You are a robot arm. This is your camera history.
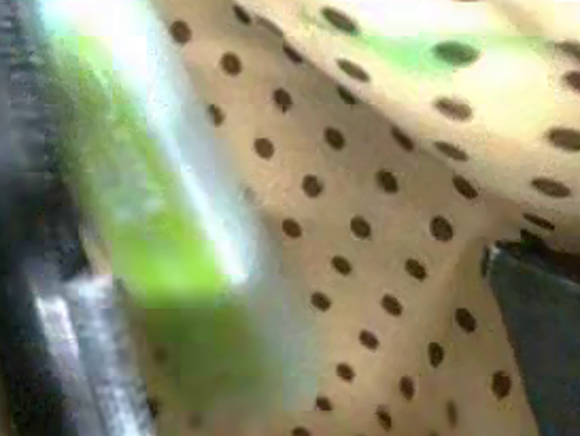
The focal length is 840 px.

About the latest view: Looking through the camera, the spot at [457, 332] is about 12 centimetres away.
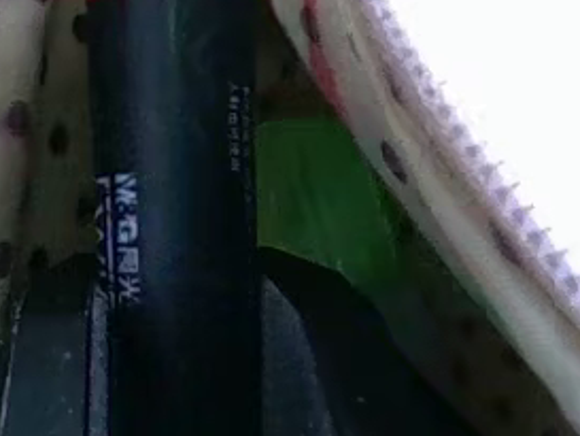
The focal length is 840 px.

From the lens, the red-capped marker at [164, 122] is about 8 centimetres away.
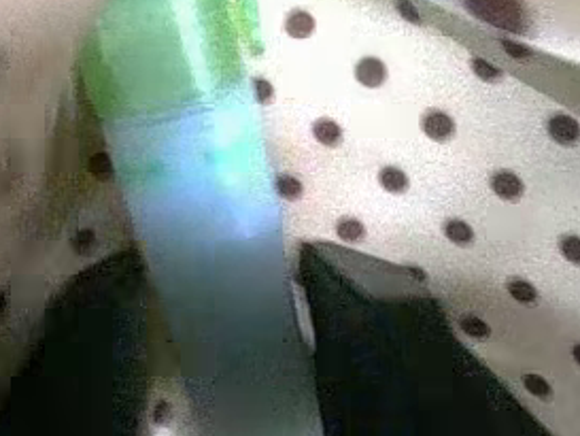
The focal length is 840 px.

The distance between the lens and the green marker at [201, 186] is 9 centimetres.
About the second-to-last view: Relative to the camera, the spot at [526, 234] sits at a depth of 6 centimetres.
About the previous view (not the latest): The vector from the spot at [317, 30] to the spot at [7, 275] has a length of 4 centimetres.
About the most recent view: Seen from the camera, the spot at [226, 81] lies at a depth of 9 centimetres.
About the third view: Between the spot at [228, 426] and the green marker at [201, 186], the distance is 3 centimetres.
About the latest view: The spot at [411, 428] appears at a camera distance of 7 centimetres.
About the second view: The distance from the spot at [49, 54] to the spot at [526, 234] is 5 centimetres.
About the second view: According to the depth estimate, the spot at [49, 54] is 9 centimetres from the camera.
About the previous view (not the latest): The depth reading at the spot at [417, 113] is 7 centimetres.
